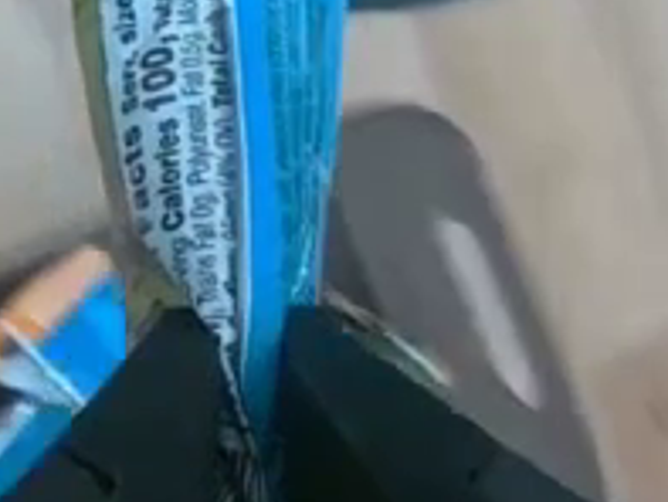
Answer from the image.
range to point (79, 273): 26.9 cm
depth at point (384, 446): 7.8 cm
depth offset point (164, 96) relative to point (439, 422): 2.3 cm
point (164, 96) ↔ point (45, 245) distance: 22.9 cm
point (520, 340) depth (from camera): 31.3 cm
distance from camera to point (15, 188): 31.8 cm
depth of point (45, 245): 32.4 cm
